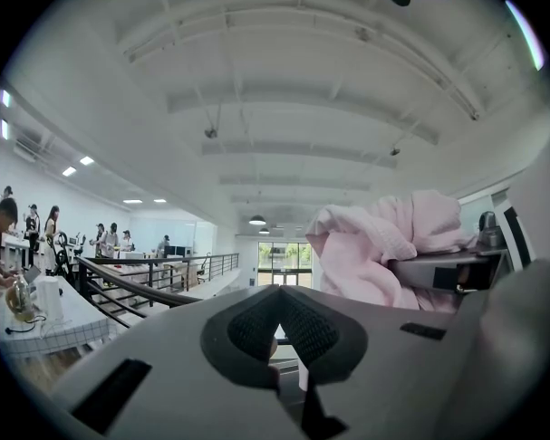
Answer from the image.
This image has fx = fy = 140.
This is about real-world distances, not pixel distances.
1. How much distance lies between the point at (189, 111) and the point at (367, 196), point to point? Reply in plain English.
About 6.21 m.
2. What distance separates the point at (271, 95) from the camera? Reply in plain English.
It's about 1.67 m away.
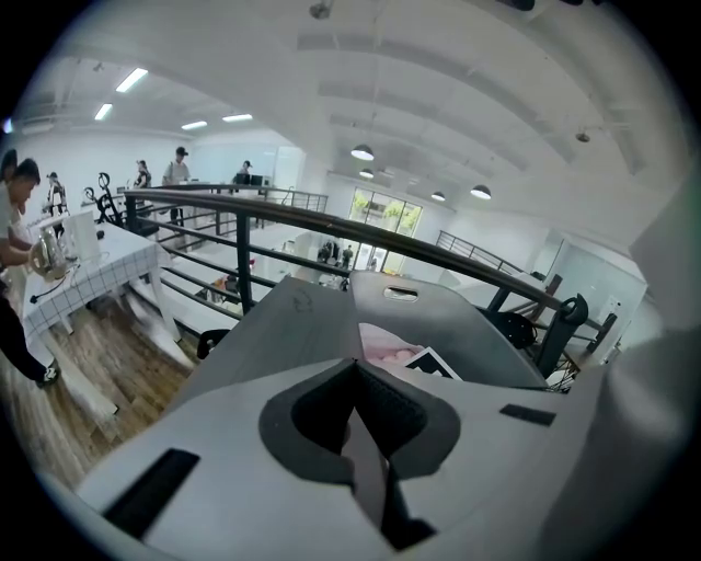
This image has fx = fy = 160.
3. How much distance lies between the point at (360, 276) and the point at (284, 130), point to point? Reply in plain English.
About 4.00 m.
4. What distance separates the point at (210, 367) from the camera? Reply in plain English.
It's about 0.27 m away.
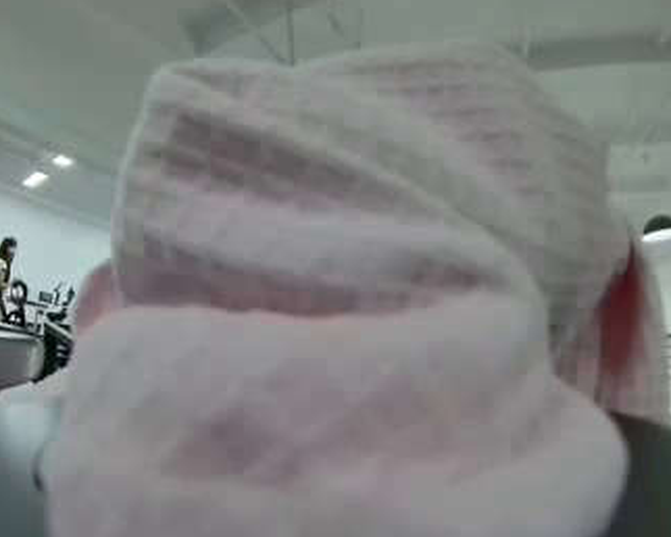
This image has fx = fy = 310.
5. How much distance lies between the point at (55, 121) and the point at (440, 26), point to point? Reply in plain English.
About 3.10 m.
6. What distance separates the point at (121, 40) from the camera? Reply in plain English.
It's about 1.65 m away.
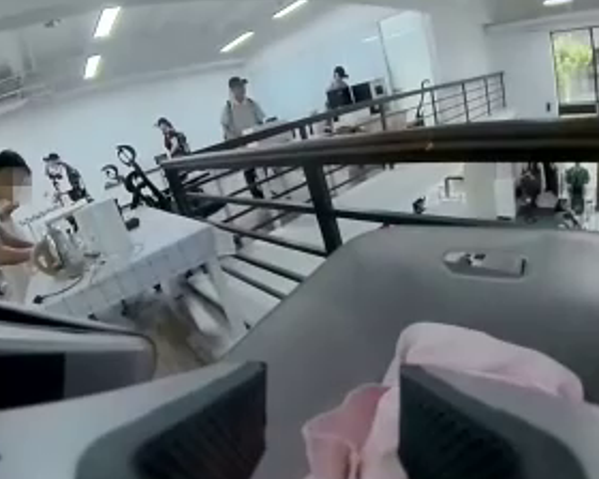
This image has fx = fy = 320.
7. How much distance lies between the point at (210, 236) and the point at (268, 296), point to point? Reply in plain English.
About 0.67 m.
8. What distance separates the point at (580, 287) from the camera? Reply in plain English.
It's about 0.20 m away.
